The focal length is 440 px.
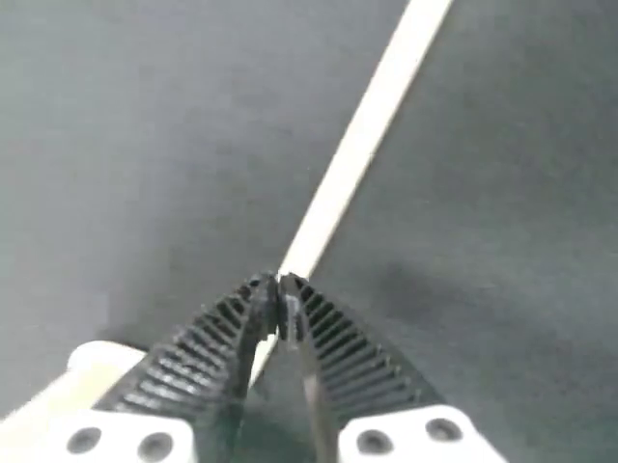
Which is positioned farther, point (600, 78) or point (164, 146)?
point (164, 146)

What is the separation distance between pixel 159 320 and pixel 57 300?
5.6cm

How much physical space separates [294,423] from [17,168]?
163 mm

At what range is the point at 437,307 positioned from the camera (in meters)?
0.149

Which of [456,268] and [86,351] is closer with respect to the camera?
[456,268]

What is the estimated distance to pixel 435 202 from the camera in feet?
0.462

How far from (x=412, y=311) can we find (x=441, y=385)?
0.097 ft

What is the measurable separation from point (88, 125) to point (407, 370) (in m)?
0.154

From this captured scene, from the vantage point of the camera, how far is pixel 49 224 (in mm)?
196

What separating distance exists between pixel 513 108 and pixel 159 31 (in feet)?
0.399

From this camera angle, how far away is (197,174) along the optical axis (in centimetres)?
16.7

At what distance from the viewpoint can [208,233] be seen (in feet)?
0.564

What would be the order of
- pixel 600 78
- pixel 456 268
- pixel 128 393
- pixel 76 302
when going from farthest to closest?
1. pixel 76 302
2. pixel 456 268
3. pixel 600 78
4. pixel 128 393

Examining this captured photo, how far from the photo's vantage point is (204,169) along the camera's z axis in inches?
6.52

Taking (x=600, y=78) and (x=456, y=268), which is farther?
(x=456, y=268)

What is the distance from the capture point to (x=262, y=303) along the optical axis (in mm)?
120

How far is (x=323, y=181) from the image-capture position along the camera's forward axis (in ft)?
0.498

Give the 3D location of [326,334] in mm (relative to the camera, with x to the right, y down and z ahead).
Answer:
(5, 26, 105)

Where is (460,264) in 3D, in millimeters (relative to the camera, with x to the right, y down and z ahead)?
(51, 13, 143)

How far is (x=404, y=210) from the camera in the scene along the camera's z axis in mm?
145

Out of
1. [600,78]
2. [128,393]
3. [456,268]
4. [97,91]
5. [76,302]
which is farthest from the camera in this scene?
[76,302]

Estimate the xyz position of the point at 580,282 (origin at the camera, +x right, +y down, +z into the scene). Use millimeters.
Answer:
(84, 17, 133)
